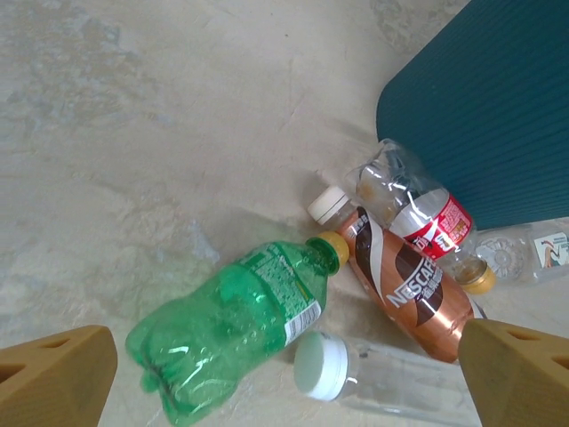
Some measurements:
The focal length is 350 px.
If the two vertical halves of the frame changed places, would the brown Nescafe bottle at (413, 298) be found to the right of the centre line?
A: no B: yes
A: no
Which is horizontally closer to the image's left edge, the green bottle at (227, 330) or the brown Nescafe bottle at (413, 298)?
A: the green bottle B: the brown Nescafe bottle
A: the green bottle
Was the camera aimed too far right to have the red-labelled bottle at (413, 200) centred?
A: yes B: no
B: no
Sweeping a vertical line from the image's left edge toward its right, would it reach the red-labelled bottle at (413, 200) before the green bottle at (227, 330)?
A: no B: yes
A: no
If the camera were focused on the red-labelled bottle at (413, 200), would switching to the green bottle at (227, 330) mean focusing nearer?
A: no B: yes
B: yes
